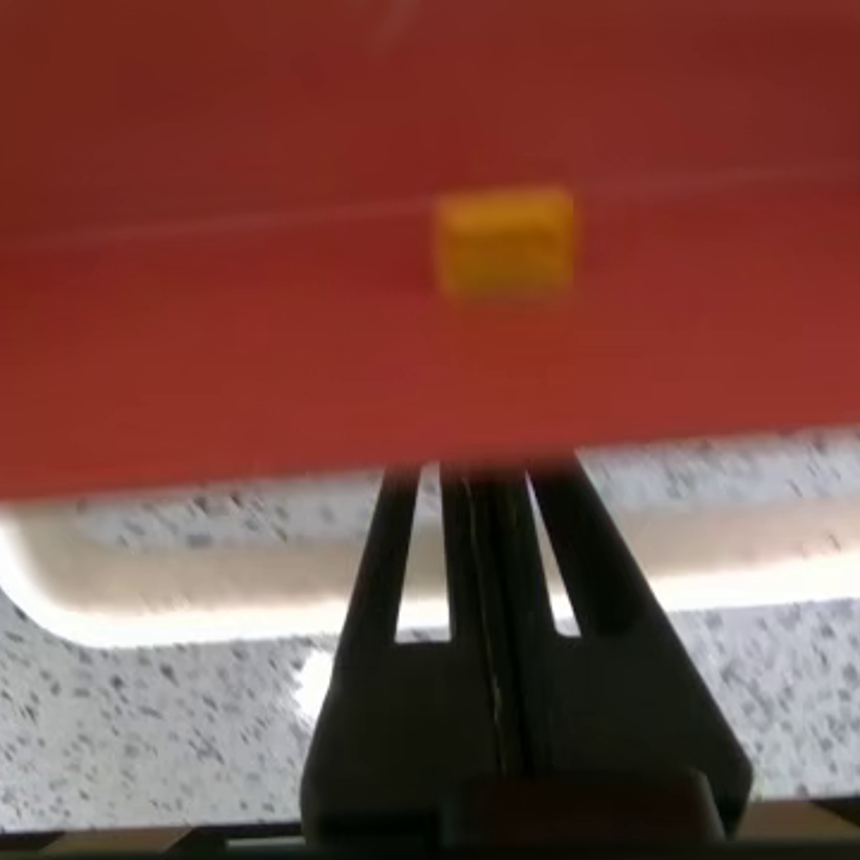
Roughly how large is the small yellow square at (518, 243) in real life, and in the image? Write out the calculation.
Real size ~ 1.4 cm
Opposite edges: (438, 243), (574, 243)
Size in the image = 574 - 438 = 136 px
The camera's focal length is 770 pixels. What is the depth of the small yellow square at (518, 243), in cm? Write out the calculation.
Depth = focal length * real size / size in the image = 770 * 1.4 / 136 = 7.9 cm
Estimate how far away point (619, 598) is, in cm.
8.7
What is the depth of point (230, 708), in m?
0.177
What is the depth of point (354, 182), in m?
0.115
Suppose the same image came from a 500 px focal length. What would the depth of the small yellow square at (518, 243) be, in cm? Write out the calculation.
Depth = focal length * real size / size in the image = 500 * 1.4 / 136 = 5.1 cm
